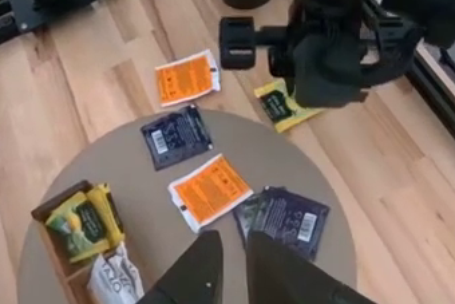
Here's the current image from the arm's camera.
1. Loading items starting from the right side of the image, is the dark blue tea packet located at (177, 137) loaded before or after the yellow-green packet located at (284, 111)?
After.
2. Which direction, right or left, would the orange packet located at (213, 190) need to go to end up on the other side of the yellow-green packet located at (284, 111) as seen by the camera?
Right.
